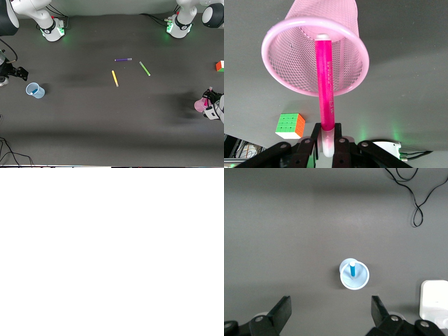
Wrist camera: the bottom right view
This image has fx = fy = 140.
Looking at this photo, what's the depth of the spot at (331, 284)?
(a) 266 millimetres (b) 136 millimetres (c) 70 millimetres (d) 517 millimetres
-> d
At what distance from the camera does the slim blue felt-tip marker near (353, 269) appear?
(a) 2426 millimetres (b) 427 millimetres (c) 762 millimetres (d) 1360 millimetres
-> b
Please report the distance between the lens and the spot at (298, 312).
(a) 514 millimetres (b) 280 millimetres
-> a
what is distance between the slim blue felt-tip marker near (353, 269) and the spot at (272, 313)
(a) 142 millimetres (b) 329 millimetres (c) 216 millimetres (d) 500 millimetres
-> b
distance from camera to the spot at (362, 298)?
(a) 851 millimetres (b) 532 millimetres
-> b
Work out how far the spot at (331, 284) is from the spot at (417, 244).
(a) 1497 millimetres (b) 591 millimetres (c) 371 millimetres (d) 941 millimetres
-> c
Work out how far the spot at (417, 244) is from the camera's viewpoint.
(a) 303 millimetres (b) 535 millimetres
-> b
What's the additional depth of the spot at (265, 187) compared with the spot at (272, 313)?
(a) 357 millimetres (b) 549 millimetres
-> a
